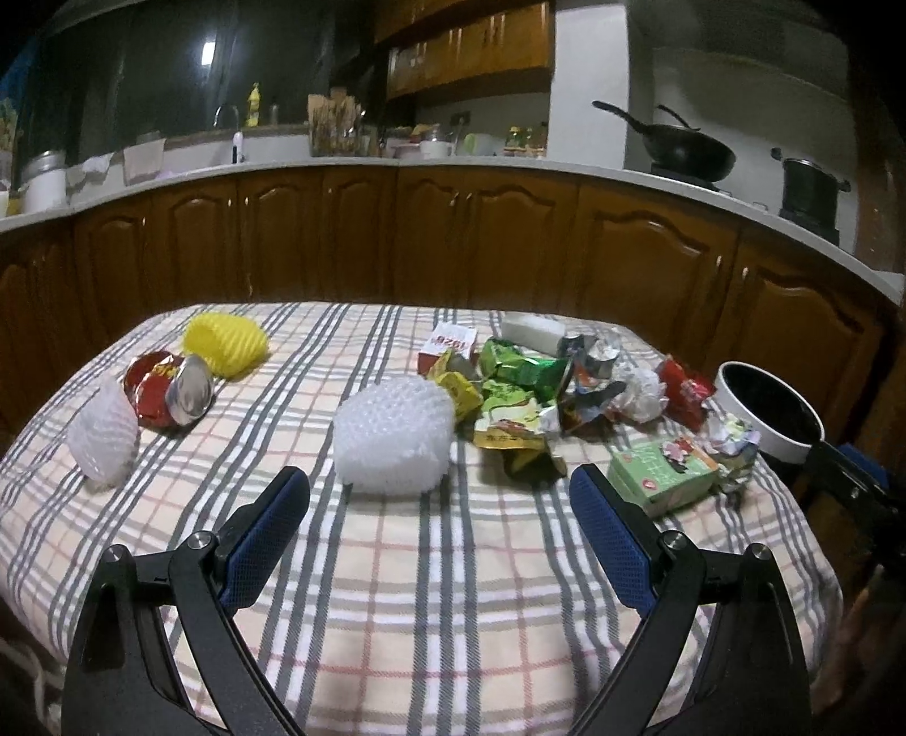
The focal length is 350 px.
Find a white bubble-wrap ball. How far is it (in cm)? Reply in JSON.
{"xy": [394, 433], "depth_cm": 19.9}
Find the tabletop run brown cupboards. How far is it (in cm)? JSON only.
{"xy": [453, 238], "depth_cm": 126.0}
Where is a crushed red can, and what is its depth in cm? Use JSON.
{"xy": [170, 394], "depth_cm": 22.7}
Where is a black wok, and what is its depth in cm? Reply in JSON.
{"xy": [688, 150], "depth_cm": 64.4}
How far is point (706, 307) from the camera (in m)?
0.637
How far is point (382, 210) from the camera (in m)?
1.458
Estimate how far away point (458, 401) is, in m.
0.267
